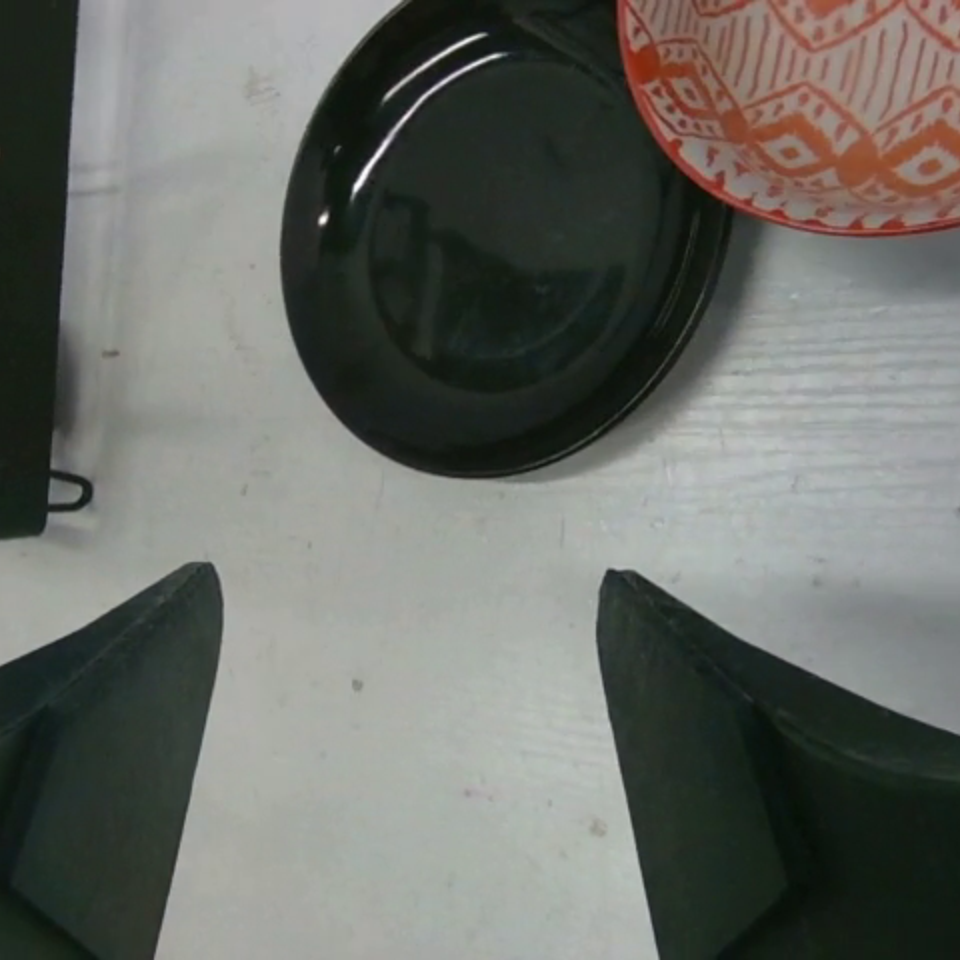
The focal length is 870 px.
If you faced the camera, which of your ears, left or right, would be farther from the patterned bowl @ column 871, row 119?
right
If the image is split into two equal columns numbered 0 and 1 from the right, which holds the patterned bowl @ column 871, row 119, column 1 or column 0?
column 0
